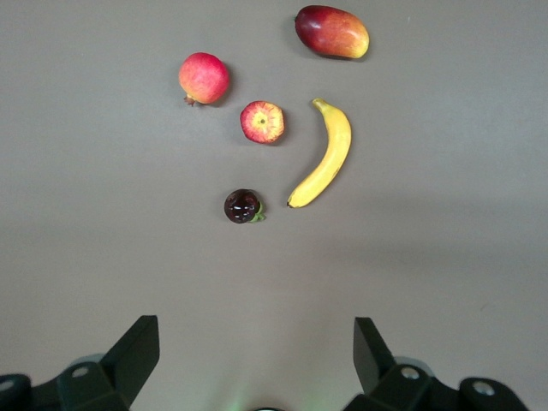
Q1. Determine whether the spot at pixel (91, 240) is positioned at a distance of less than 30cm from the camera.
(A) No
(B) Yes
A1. A

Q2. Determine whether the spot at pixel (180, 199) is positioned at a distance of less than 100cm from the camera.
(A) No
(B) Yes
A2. B

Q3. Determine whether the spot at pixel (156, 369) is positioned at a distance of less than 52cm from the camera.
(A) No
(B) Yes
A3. A

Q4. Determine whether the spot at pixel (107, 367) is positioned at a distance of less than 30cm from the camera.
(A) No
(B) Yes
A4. B

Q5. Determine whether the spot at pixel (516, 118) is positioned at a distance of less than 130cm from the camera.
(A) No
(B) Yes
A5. B

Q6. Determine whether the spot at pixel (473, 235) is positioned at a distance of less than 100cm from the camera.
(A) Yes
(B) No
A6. A

